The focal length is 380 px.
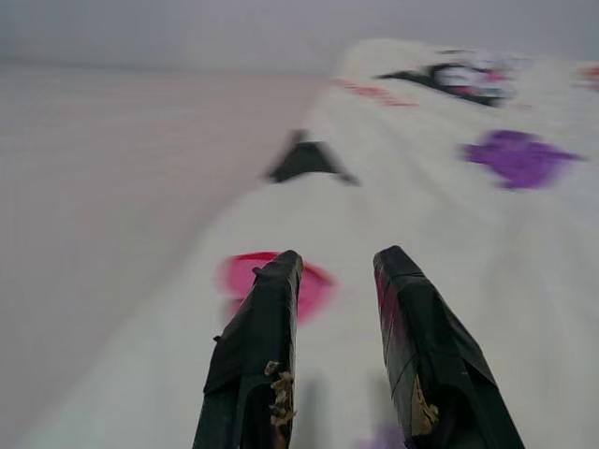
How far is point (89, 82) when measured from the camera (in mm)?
839

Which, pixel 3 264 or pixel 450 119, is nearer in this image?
pixel 3 264

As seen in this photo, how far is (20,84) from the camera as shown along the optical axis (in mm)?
858

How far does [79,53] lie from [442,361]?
45.37 inches

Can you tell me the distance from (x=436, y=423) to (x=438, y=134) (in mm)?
418

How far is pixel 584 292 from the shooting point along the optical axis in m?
0.21

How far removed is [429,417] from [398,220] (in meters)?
0.23

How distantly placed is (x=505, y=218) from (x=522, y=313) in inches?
4.30

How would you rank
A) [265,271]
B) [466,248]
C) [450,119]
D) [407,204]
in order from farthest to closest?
[450,119] → [407,204] → [466,248] → [265,271]

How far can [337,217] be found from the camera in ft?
0.95

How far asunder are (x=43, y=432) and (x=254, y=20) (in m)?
0.85

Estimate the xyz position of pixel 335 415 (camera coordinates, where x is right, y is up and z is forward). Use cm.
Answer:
(1.4, -7.7, 14.9)

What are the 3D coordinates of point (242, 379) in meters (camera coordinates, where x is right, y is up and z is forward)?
(-0.010, -0.027, 0.063)

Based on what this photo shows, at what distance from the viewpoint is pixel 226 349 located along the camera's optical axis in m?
0.07

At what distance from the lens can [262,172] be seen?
0.43 metres

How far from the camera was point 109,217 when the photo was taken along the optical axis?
382 mm

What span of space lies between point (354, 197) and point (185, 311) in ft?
0.54

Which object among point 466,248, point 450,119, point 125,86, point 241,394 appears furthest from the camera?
point 125,86

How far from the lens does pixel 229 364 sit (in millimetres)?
68

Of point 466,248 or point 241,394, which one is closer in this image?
point 241,394

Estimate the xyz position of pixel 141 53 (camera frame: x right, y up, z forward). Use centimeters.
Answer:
(-38.3, 40.0, 91.1)

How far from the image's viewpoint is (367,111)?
50.4cm

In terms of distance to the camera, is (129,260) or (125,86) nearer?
(129,260)
